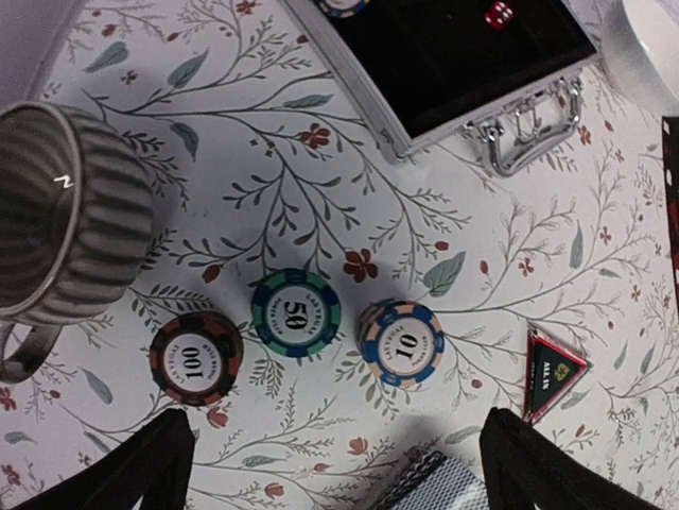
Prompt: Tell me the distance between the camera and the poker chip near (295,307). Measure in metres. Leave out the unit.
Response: 0.162

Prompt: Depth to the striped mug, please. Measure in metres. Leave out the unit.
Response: 0.102

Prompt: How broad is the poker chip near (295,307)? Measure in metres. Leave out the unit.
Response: 0.041

